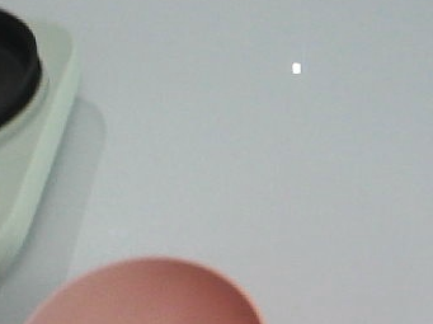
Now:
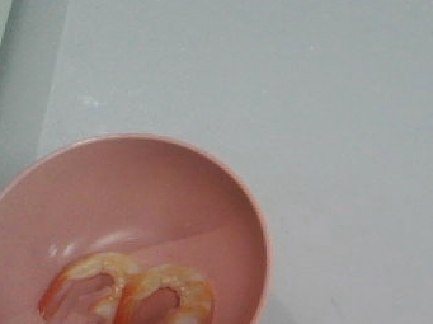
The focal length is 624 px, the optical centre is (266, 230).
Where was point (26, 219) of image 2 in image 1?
out of view
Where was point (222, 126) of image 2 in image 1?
[227, 250]
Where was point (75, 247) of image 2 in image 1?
out of view
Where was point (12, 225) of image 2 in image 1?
out of view
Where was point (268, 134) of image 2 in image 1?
[266, 256]
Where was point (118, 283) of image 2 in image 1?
out of view
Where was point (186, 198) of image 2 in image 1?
[195, 309]
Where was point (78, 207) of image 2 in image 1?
[103, 317]
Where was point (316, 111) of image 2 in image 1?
[307, 237]
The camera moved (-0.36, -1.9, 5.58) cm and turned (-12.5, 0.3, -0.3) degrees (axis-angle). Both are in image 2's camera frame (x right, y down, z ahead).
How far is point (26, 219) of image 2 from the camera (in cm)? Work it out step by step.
Same point in image 1: out of view, so can't triangulate
Depth ≈ 29.8 cm
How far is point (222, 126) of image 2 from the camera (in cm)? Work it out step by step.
Same point in image 1: (227, 250)
Lens distortion: small
Corrected for the turn = (227, 250) rotated by (12.5, -0.3, 0.3) degrees = (223, 112)
Parallax in y = 112 - 126 = -14 px
Pixels from centre = 112 - 230 = -118 px
Depth = (focal length · move down - pixels from centre · move ahead) / parallax = (624 · (-1.9) - (-118) · 5.58) / (-14) = (-1185.6 - (-658.44)) / (-14) = -527.16 / (-14) = 37.7 cm
